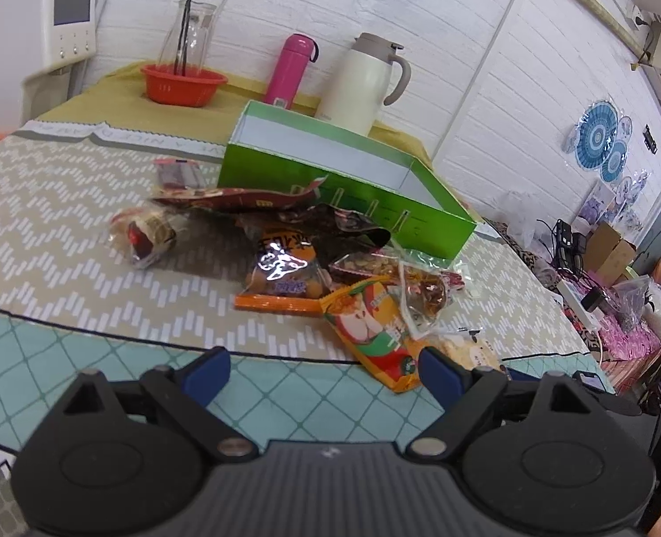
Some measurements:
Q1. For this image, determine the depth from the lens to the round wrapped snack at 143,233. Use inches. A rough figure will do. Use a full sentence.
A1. In camera coordinates, the round wrapped snack at 143,233 has a depth of 8 inches.

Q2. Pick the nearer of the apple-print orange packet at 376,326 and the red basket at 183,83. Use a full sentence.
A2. Measured from the camera, the closer of the apple-print orange packet at 376,326 and the red basket at 183,83 is the apple-print orange packet.

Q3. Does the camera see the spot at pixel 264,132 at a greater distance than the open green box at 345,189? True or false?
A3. true

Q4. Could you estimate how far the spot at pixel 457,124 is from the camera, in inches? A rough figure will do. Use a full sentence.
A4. From where the picture was taken, the spot at pixel 457,124 is about 33 inches away.

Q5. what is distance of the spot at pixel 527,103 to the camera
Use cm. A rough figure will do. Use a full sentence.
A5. From the lens, the spot at pixel 527,103 is about 81 centimeters away.

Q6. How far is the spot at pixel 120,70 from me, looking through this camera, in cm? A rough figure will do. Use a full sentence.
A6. The spot at pixel 120,70 sits 54 centimeters from the camera.

